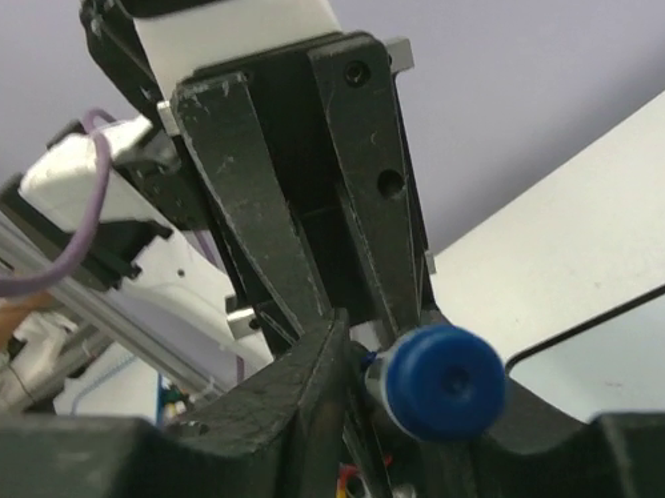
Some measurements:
Please tell me the depth of the surface at (16, 338) as seen from the camera. Don't use digits.
Answer:
one thousand four hundred fifteen millimetres
Please tell me the depth of the surface at (267, 393) as seen from the camera. Don't use digits.
Answer:
eighty-nine millimetres
Please tell me the depth of the surface at (335, 425) as seen from the camera. Don't use digits.
Answer:
one hundred twenty-five millimetres
Please tell me the depth of the surface at (44, 141) as seen from the camera. Don't use digits.
Answer:
seven hundred two millimetres
Please tell me the depth of the surface at (455, 300) as seen from the camera. Don't use digits.
Answer:
seven hundred forty-one millimetres
Please tell me the depth of the surface at (107, 324) as seen from the camera. Don't use digits.
Answer:
eight hundred two millimetres
How far into the scene is the surface at (165, 201), counting from the camera? Don't use digits.
Answer:
three hundred thirty-four millimetres
